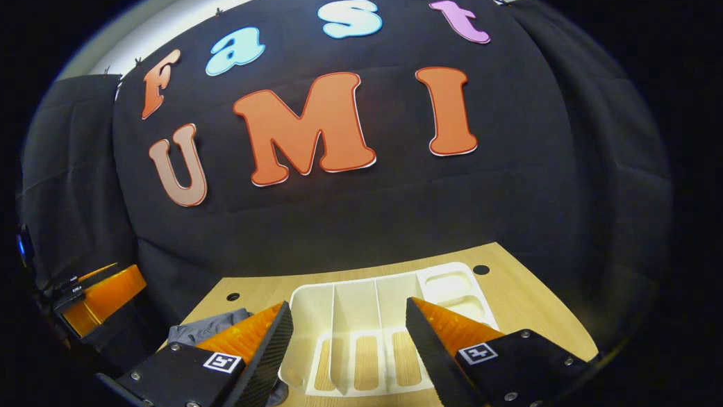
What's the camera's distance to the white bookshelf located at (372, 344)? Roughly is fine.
39cm
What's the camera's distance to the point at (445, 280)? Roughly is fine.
37cm
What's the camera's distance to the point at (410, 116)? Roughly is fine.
53cm
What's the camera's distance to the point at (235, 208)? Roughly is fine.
63cm
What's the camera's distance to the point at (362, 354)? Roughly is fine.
37cm
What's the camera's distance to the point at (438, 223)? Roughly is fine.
66cm
